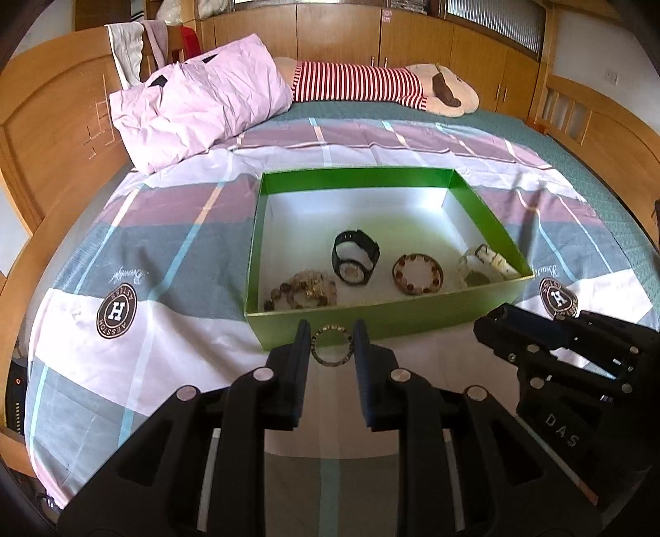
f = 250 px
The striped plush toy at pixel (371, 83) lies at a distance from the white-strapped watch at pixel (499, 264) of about 0.917 metres.
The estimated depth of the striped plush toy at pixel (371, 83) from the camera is 0.809 metres.
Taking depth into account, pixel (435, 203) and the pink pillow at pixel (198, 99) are 0.583 metres apart.
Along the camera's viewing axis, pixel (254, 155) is 0.495 metres out.
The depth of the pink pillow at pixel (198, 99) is 0.466 metres.
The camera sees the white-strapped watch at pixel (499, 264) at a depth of 0.223 metres.
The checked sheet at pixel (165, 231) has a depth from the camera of 0.341 metres.
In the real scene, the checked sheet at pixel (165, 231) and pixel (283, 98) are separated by 0.577 metres, point to point.
